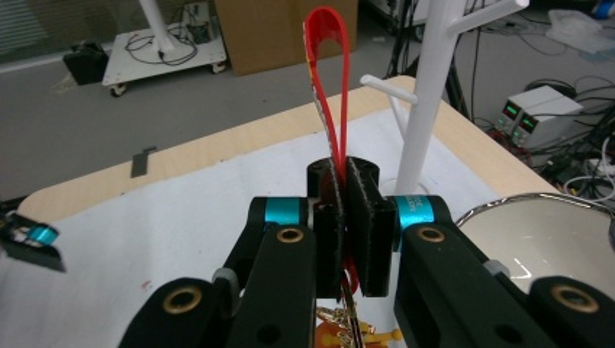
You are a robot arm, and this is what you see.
What is the depth value of the power supply near column 530, row 109 (m)? Number only. Answer: 1.144
Could you estimate how far the point at column 290, row 180 is from the camera (m)? Number only. Answer: 0.369
If I drew a straight line from the short peg near column 389, row 89 to the power supply near column 530, row 109, how long would it be (m)? Number only. Answer: 1.217
Say which is more distant from the camera: the cardboard box near column 280, row 34 or the short peg near column 389, row 89. Answer: cardboard box
Between the point at column 206, row 202 and the point at column 444, row 16, which is nearer the lens? Answer: point at column 444, row 16
Is the point at column 521, row 77 nearer than 0.7 m to the camera or not? (Y/N) Answer: N
Is the point at column 287, row 239 further back in the scene than the point at column 578, row 253? (Y/N) Answer: N
The point at column 430, row 282 to the cardboard box near column 280, row 34, how far (m)? Number only. Answer: 1.771
